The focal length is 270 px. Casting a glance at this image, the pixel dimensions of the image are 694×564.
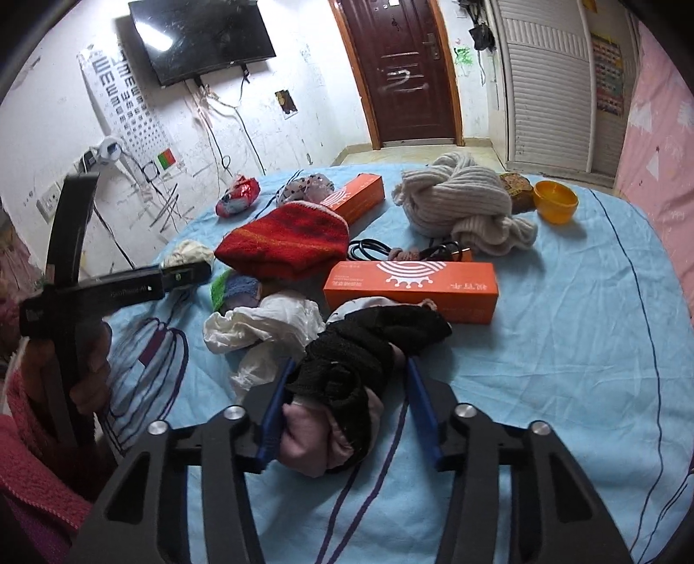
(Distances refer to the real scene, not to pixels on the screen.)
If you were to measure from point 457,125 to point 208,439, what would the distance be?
2686 mm

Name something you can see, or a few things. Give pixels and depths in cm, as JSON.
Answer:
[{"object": "white plastic bag", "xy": [264, 327], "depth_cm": 12.4}, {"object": "blue sheet", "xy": [564, 346], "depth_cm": 10.6}]

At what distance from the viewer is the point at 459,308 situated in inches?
4.94

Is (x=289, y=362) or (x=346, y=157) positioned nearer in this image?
(x=289, y=362)

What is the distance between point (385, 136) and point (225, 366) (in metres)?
2.723

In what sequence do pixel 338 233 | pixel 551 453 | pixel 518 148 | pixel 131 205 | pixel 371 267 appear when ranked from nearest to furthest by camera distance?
pixel 551 453 < pixel 371 267 < pixel 338 233 < pixel 131 205 < pixel 518 148

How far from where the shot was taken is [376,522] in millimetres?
77

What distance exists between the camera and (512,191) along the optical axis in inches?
7.28

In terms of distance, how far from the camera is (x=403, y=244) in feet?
0.620

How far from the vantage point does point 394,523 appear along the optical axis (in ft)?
0.248

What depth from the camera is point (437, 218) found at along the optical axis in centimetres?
16.6

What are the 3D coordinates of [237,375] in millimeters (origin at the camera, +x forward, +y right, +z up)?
(120, -55, -39)

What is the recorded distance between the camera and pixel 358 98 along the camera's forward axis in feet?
6.569

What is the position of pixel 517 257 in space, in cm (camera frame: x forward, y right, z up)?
(15.4, 11.5, 2.6)

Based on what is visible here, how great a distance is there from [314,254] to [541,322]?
0.136 m

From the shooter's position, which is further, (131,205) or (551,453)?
(131,205)

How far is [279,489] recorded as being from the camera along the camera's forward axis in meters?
0.095

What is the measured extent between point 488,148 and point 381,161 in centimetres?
105.1
